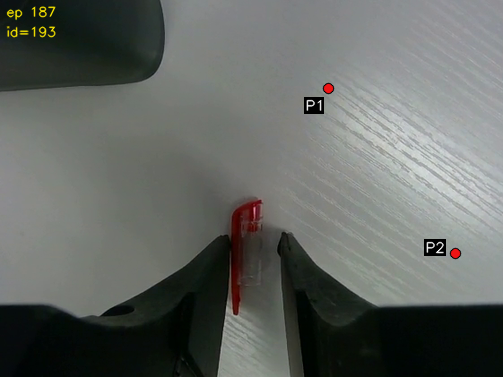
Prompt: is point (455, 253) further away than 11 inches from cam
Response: no

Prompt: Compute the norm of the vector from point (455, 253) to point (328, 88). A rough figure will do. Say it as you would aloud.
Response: four inches

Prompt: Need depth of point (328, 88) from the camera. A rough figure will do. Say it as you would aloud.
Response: six inches

